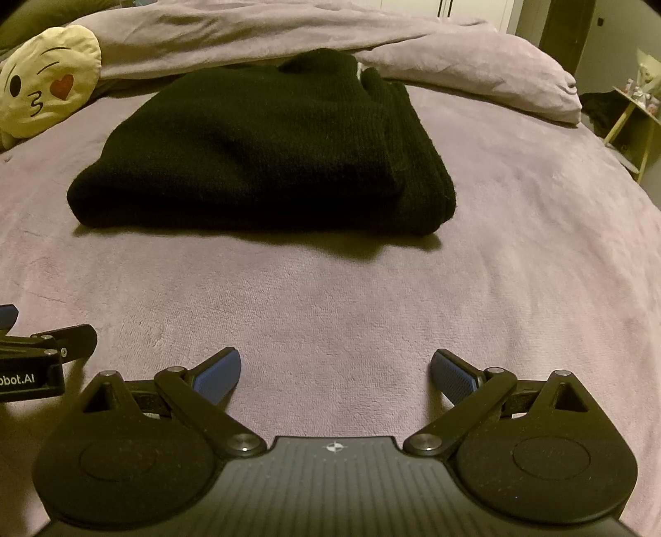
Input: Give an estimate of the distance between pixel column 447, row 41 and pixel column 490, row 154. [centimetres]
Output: That's roughly 34.7 centimetres.
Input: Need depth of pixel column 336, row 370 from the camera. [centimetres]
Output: 14.6 centimetres.
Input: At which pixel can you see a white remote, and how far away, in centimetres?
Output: The camera can't see the white remote from here.
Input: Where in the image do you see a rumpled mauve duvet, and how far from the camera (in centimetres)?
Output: column 455, row 58, 44.1 centimetres
